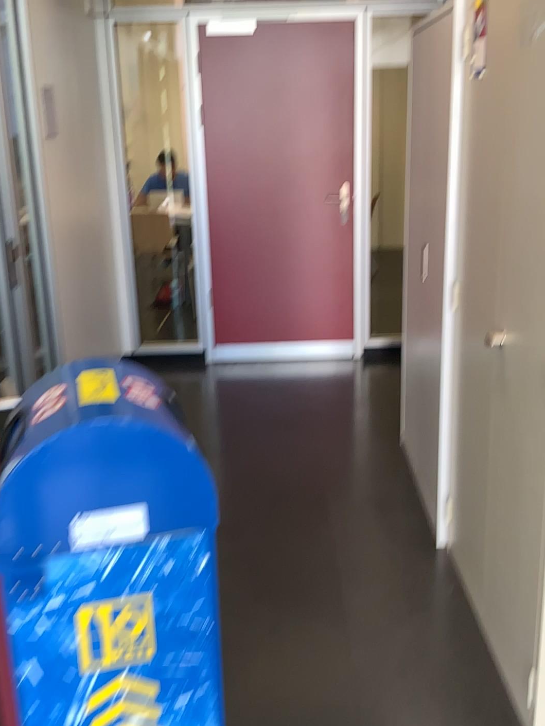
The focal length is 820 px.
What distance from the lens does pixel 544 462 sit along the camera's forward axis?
190 centimetres

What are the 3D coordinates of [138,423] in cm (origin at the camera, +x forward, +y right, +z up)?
(142, -23, -10)

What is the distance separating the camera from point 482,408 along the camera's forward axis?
95.9 inches

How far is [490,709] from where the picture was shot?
2272 mm

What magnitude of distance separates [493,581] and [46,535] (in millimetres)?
1340

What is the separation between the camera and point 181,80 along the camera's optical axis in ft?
12.6

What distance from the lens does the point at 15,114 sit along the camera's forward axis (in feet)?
11.0

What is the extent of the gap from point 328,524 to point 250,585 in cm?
54

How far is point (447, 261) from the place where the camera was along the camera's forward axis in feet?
8.77

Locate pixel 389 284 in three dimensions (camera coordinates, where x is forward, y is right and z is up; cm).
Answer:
(440, 63, 42)

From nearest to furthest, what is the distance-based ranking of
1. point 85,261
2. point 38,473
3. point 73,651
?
point 38,473, point 73,651, point 85,261

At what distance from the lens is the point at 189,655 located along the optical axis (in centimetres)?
153

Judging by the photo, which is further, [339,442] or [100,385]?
[339,442]

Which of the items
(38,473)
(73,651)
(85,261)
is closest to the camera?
(38,473)

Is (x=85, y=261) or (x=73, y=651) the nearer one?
(x=73, y=651)

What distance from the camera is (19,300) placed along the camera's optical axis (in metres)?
3.34

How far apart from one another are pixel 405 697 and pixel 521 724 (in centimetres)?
34

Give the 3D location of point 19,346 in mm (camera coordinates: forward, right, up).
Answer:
(3357, -1031, 67)

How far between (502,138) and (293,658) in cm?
161

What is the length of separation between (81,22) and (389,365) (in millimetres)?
2327

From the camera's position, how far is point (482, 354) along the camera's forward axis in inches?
96.0

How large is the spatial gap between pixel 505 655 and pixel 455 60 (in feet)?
5.65

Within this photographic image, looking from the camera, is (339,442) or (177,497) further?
(339,442)
